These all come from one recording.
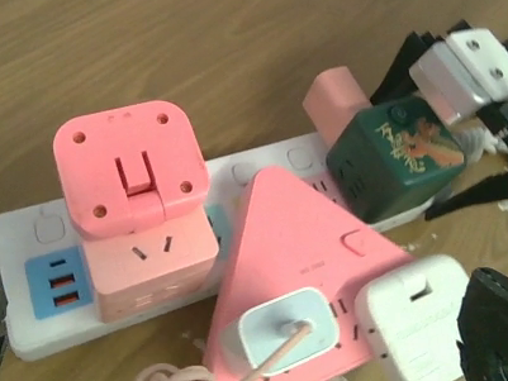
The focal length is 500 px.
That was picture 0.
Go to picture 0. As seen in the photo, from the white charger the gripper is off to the left.
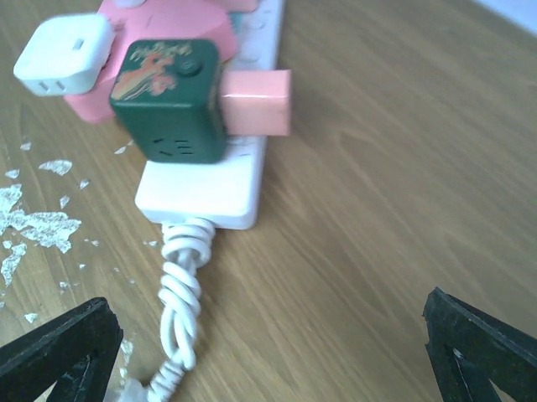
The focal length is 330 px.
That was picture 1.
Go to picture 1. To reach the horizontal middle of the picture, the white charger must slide right.
